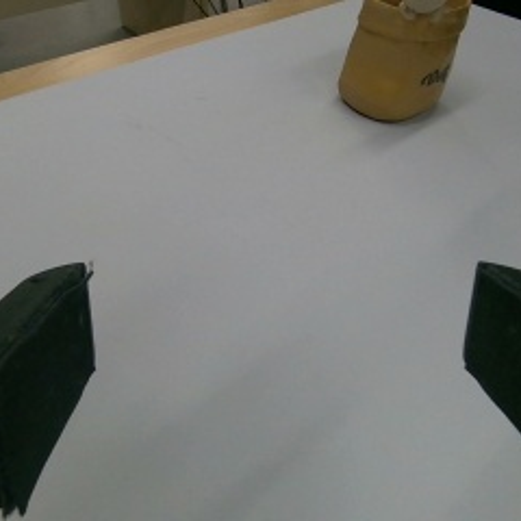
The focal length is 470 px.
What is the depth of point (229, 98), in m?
0.377
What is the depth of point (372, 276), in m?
0.247
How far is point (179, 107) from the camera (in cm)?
36.4
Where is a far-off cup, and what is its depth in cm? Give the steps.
Location: (404, 57)
Edges: (351, 37), (450, 69)
Size in pixels = sqrt((450 - 351)^2 + (69 - 37)^2) = 104 px
Actual size ≈ 7.5 cm
Distance from the camera = focal length * actual size / size in pixels = 470 * 7.5 / 104 = 33.9 cm
